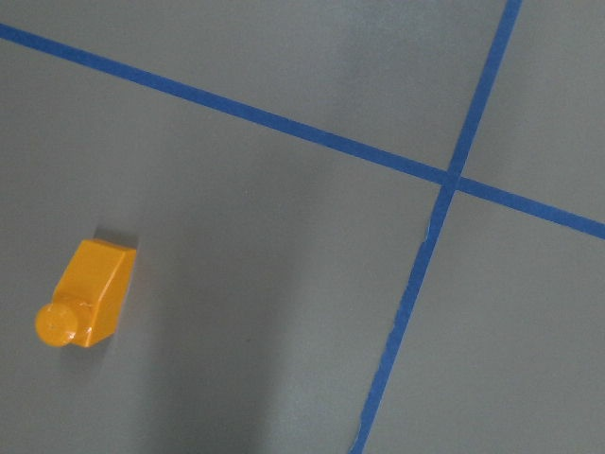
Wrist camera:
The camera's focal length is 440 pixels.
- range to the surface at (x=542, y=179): 0.30 meters
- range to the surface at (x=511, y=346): 0.31 meters
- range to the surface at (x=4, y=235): 0.31 meters
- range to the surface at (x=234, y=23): 0.31 meters
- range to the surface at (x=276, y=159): 0.31 meters
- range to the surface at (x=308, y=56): 0.30 meters
